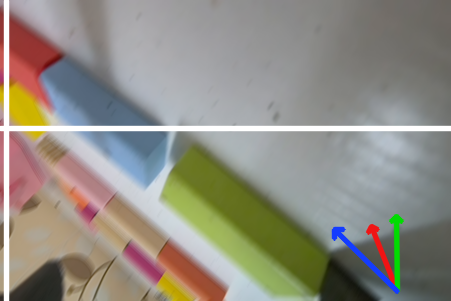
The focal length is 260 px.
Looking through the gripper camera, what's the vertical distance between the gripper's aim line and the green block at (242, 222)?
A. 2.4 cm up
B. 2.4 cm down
A.
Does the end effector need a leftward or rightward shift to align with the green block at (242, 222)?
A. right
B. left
A.
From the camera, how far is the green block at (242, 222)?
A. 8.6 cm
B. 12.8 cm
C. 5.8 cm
A.
